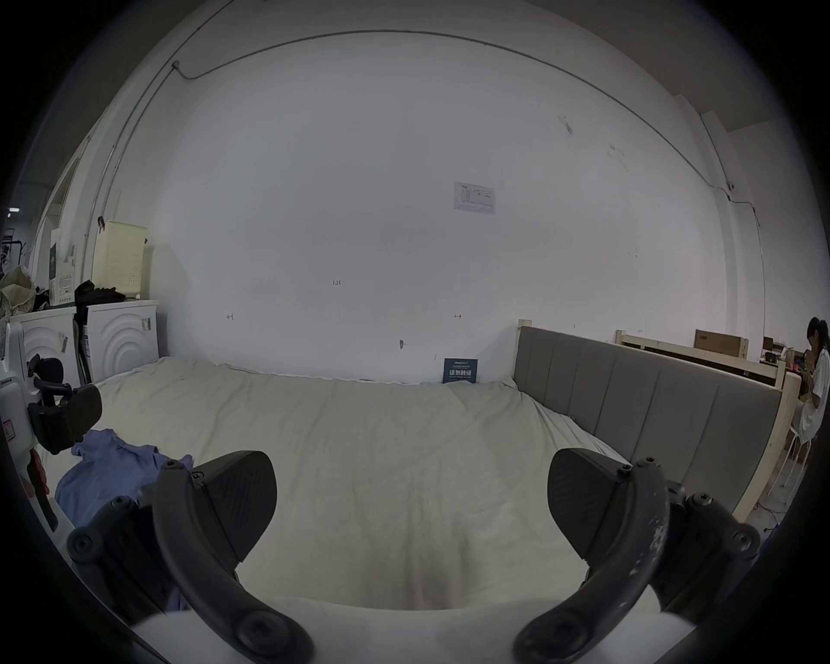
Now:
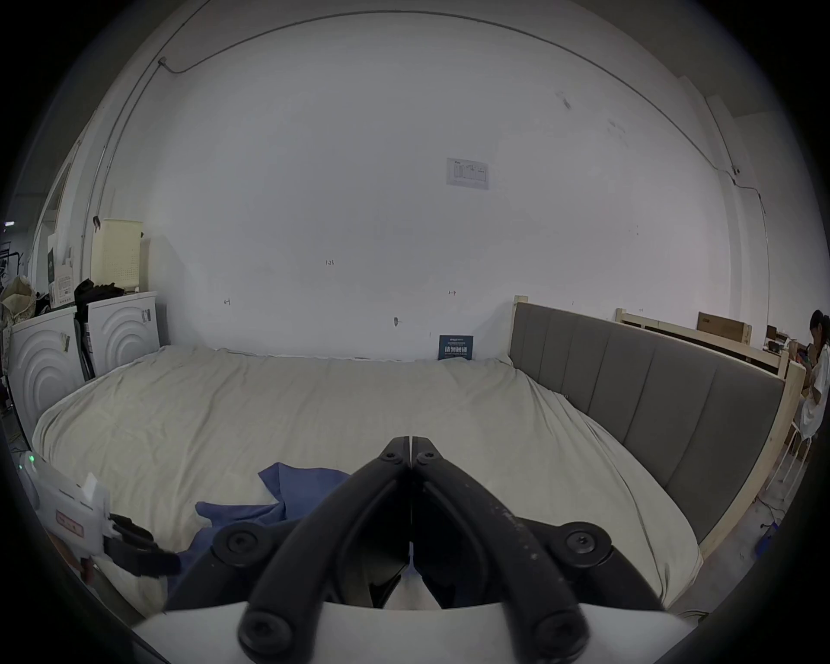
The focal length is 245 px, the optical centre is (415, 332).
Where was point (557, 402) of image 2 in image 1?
[564, 424]
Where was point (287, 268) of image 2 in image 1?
[293, 286]
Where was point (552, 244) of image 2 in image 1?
[554, 269]
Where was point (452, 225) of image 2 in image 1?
[459, 249]
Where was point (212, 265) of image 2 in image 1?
[216, 278]
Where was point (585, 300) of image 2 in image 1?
[586, 322]
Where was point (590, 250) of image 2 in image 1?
[591, 274]
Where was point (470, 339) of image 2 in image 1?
[474, 362]
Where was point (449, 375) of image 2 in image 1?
[456, 398]
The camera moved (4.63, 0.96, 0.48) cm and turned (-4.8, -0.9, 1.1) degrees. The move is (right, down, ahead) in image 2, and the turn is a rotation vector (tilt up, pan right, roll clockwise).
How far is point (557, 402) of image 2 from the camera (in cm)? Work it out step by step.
Same point in image 1: (564, 424)
Lens distortion: too large to triangulate
Depth by eye ≈ 64.7 cm
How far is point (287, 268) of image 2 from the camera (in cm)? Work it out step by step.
Same point in image 1: (293, 286)
Lens distortion: too large to triangulate
Depth by eye ≈ 112.1 cm
